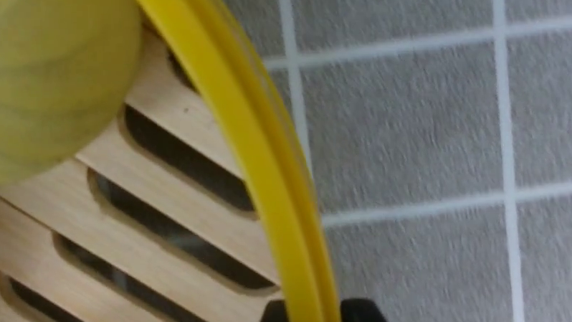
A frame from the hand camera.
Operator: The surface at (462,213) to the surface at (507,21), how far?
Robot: Just about 42 millimeters.
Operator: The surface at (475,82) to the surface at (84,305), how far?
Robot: Just about 92 millimeters.
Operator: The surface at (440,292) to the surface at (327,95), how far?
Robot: Just about 54 millimeters.
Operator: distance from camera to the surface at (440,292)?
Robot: Estimated at 151 millimeters.
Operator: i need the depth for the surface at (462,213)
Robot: Depth: 145 millimeters.
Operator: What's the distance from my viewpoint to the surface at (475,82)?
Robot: It's 139 millimeters away.
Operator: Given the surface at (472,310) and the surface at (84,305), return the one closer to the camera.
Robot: The surface at (84,305), by the look of it.
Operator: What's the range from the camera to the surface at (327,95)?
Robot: It's 138 millimeters away.
